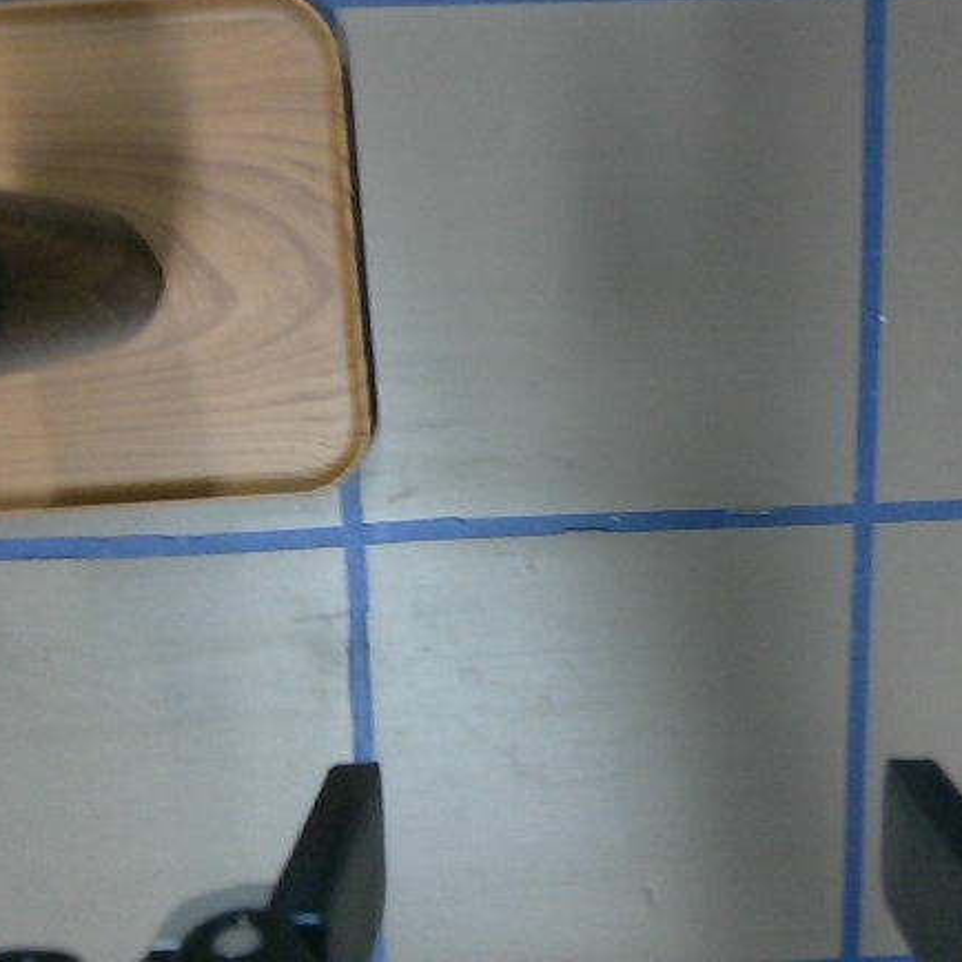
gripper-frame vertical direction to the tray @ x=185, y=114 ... up
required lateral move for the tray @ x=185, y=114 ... left
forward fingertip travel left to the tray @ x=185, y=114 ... 12.0 in
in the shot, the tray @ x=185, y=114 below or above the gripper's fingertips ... above
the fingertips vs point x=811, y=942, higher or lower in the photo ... higher
